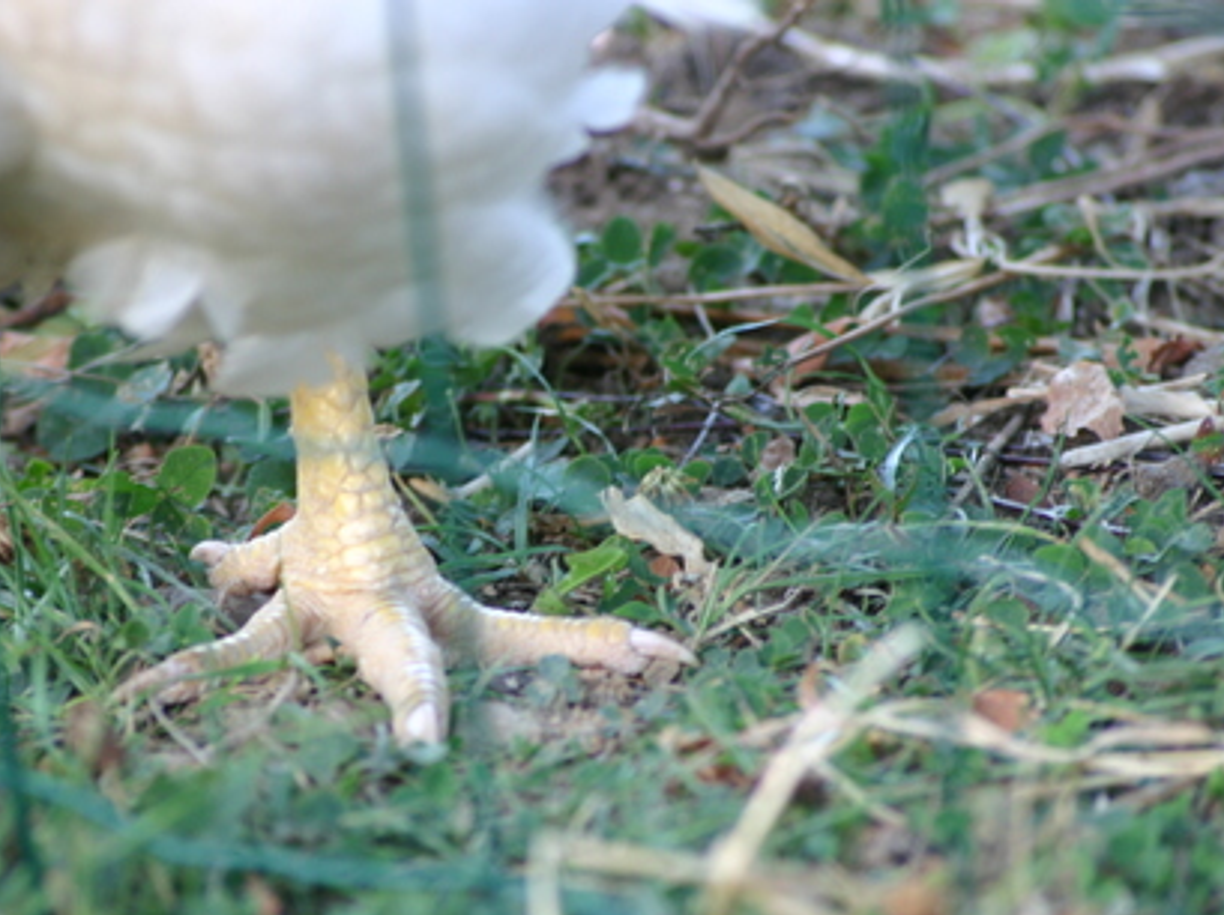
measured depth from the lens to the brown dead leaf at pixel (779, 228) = 49 cm
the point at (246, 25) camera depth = 32 cm
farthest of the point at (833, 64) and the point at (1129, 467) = the point at (833, 64)
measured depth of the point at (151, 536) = 43 cm
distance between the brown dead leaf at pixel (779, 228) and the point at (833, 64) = 15 cm
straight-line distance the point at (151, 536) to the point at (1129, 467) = 17 cm
